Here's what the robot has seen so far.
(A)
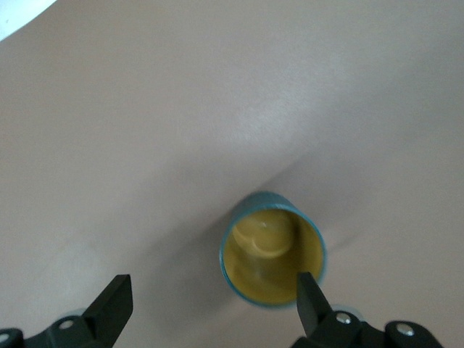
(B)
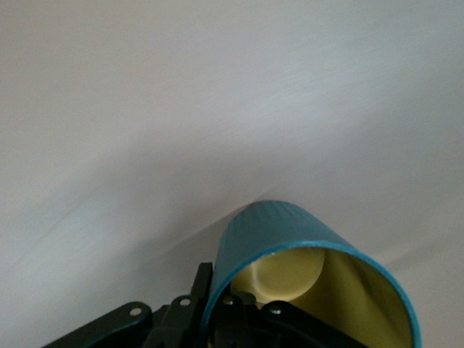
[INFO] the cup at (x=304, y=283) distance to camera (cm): 21.1
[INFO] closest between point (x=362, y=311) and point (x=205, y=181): point (x=362, y=311)
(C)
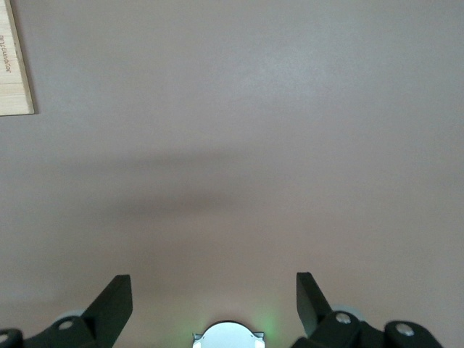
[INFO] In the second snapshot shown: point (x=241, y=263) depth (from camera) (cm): 11.4
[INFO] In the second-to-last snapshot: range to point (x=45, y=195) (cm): 21.0
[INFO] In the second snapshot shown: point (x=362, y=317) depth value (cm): 15.9
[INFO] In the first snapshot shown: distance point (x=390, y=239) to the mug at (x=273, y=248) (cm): 13.0
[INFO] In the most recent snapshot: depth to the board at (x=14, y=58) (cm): 57.1
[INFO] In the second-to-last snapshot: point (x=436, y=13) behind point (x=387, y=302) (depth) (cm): 4.5
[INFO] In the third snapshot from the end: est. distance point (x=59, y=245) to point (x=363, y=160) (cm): 35.7
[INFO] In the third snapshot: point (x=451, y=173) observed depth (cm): 62.0
